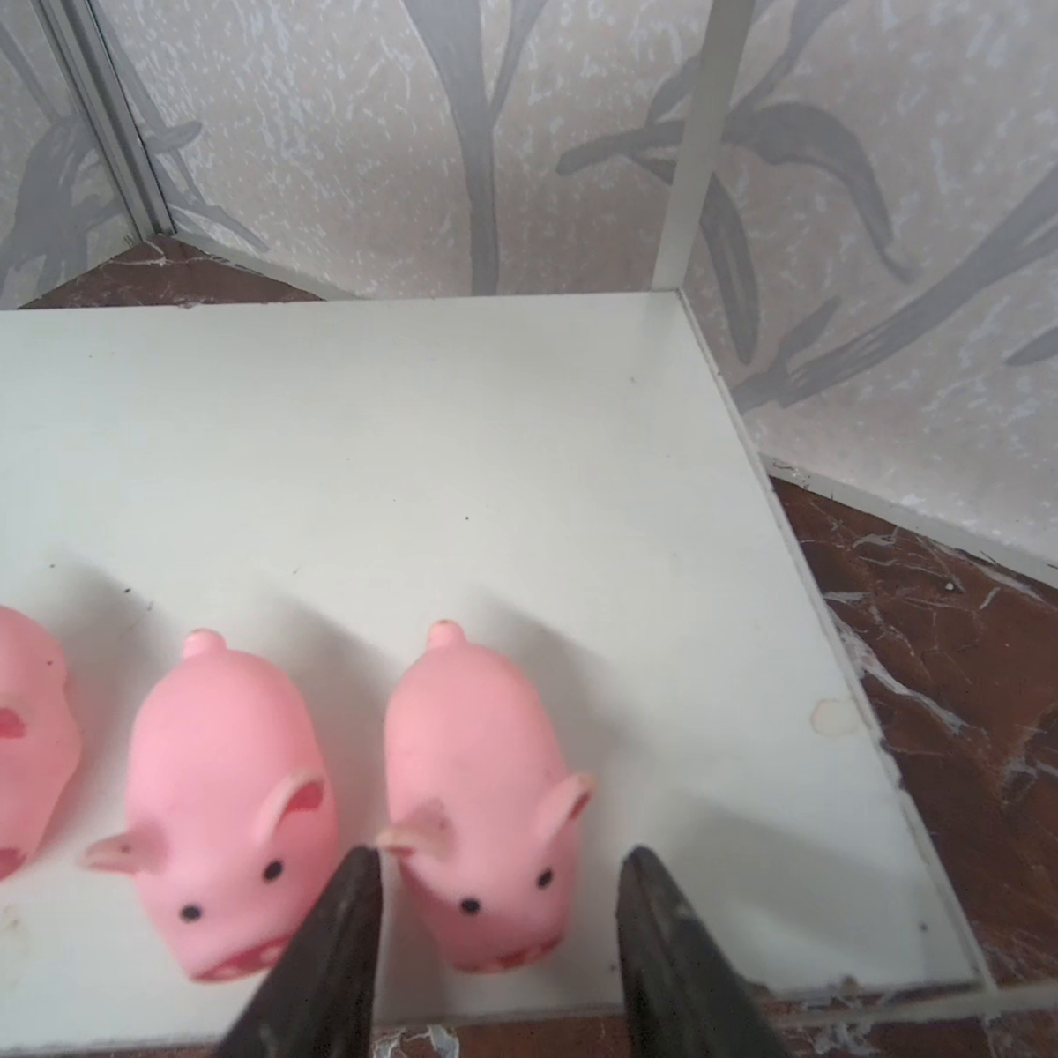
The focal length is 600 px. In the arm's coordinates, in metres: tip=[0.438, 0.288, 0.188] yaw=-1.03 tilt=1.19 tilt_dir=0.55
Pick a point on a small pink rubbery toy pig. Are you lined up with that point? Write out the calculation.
Small pink rubbery toy pig: pixel (488, 799)
Going straight down, the gripper lands at: (485, 873)
Error right in the image ≈ 0.001 m
Error up in the image ≈ 0.005 m
Image right, in the arm's axes = (cos(yaw), sin(yaw)) = (cos(-1.03), sin(-1.03)) = (0.515, -0.857)
Image up, in the arm's axes = (-sin(yaw), cos(yaw)) = (0.857, 0.515)
Move = error right × image right + error up × image up = 0.001 × (0.515, -0.857) + 0.005 × (0.857, 0.515) = (0.005, 0.002) m
Target = tip + move = (0.438, 0.288) + (0.005, 0.002) = (0.443, 0.290) m
Distance to move = √(0.005² + 0.002²) = 0.005 m
Lined up (within 0.02 m)? 0.005 < 0.02, so yes
